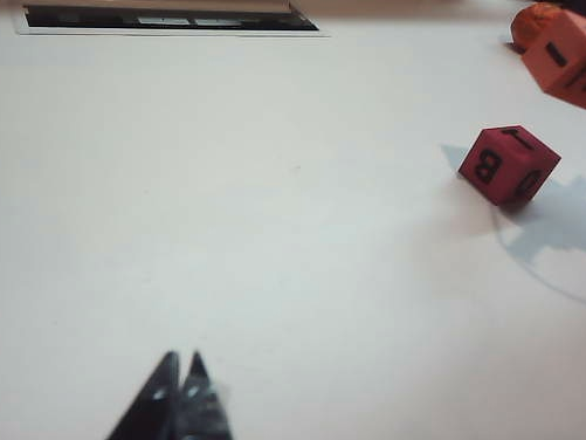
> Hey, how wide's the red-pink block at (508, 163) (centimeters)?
approximately 7.2 centimeters
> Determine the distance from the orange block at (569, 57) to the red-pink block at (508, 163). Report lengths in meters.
approximately 0.100 meters
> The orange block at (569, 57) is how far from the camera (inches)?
approximately 16.2 inches
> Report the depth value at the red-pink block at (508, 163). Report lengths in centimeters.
approximately 46.5 centimeters
